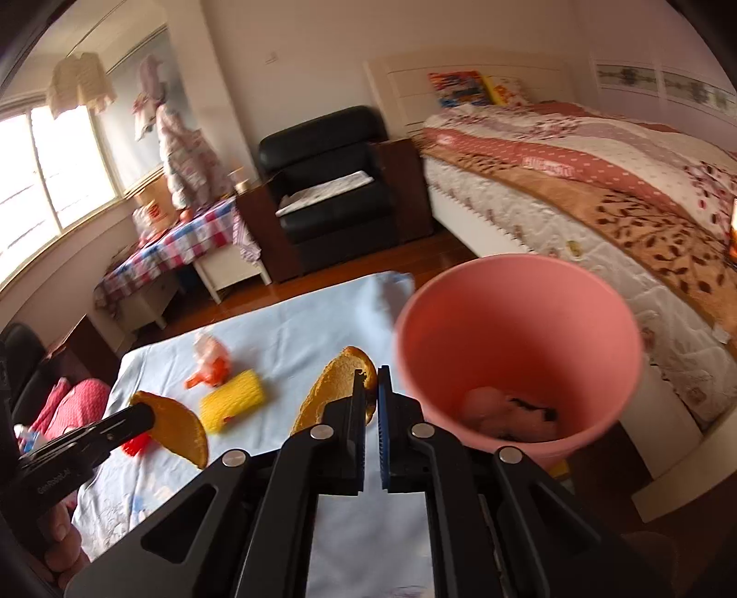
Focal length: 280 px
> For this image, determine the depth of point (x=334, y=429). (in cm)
8.0 centimeters
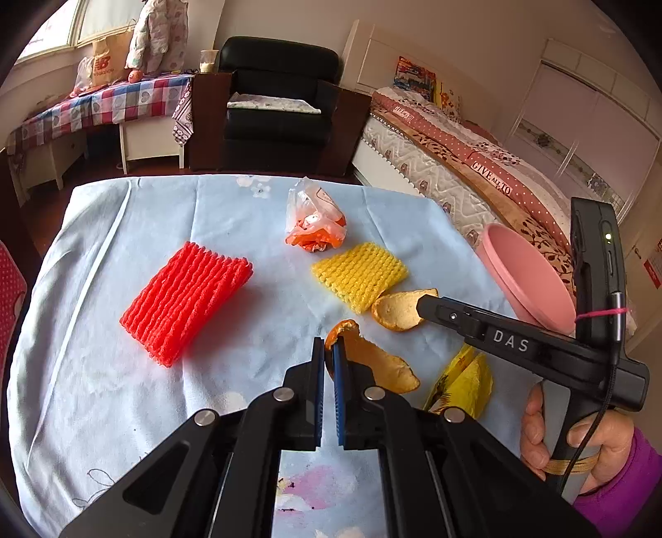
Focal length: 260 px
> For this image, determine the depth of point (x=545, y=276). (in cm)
35.7 centimeters
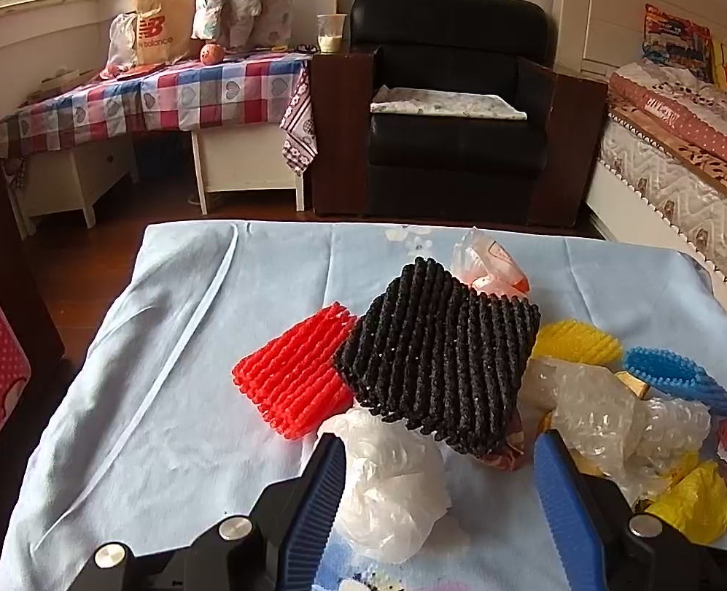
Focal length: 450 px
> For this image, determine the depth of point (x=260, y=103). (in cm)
128.6 centimeters
